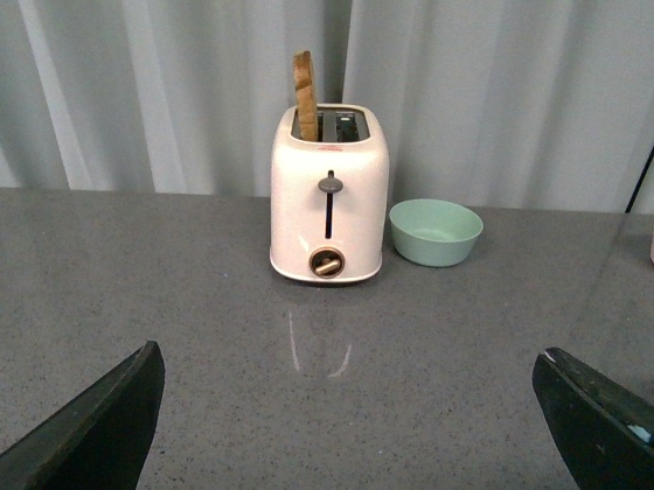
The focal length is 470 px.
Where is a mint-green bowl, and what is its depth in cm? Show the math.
Location: (442, 222)
Edge pixels: (392, 233), (479, 233)
Size in the image = 479 - 392 = 87 px
Actual size ≈ 11.3 cm
Depth = focal length · actual size / size in the image = 470 · 11.3 / 87 = 61.0 cm
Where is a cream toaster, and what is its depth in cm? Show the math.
Location: (328, 183)
Edge pixels: (271, 192), (386, 194)
Size in the image = √((386 - 271)² + (194 - 192)²) = 115 px
Actual size ≈ 12.3 cm
Depth = focal length · actual size / size in the image = 470 · 12.3 / 115 = 50.3 cm
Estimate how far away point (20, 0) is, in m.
0.612
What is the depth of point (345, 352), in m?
0.458
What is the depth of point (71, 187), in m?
0.796
